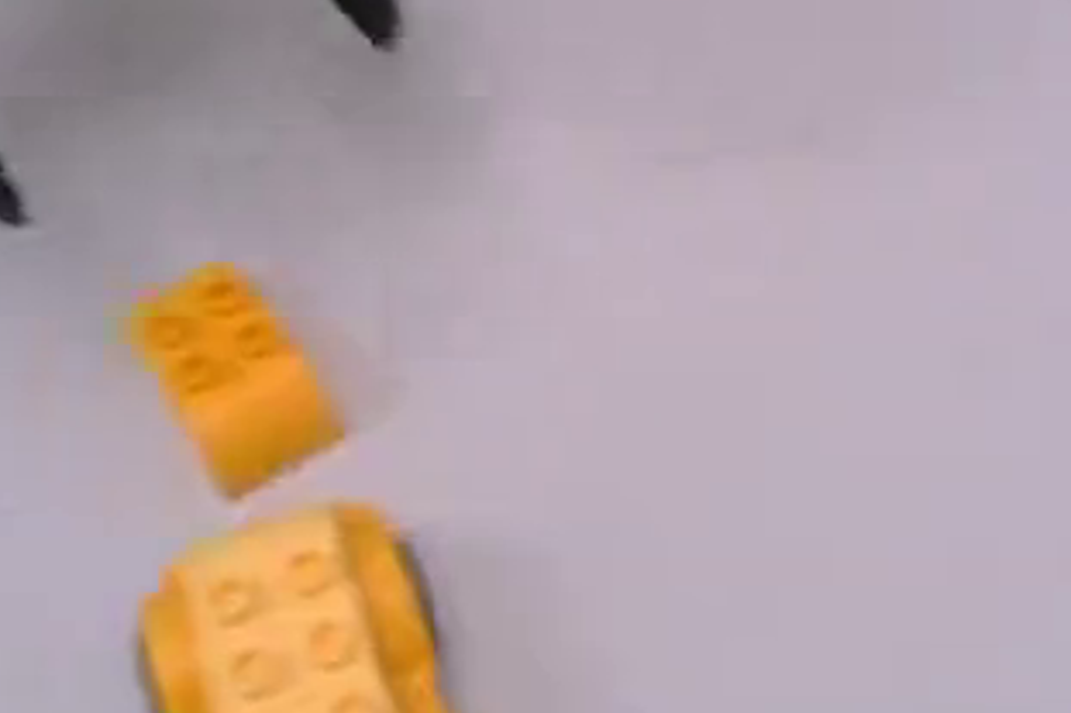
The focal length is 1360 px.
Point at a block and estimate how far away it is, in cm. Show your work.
Location: (242, 387)
Opposite edges: (181, 283), (288, 468)
Span in the image = √((288 − 181)² + (468 − 283)²) = 214 px
Real span ≈ 5.5 cm
Depth = focal length × real span ÷ span in the image = 1360 × 5.5 ÷ 214 = 35.0 cm
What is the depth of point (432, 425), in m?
0.343
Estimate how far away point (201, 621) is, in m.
0.270
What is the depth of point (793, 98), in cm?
41.4
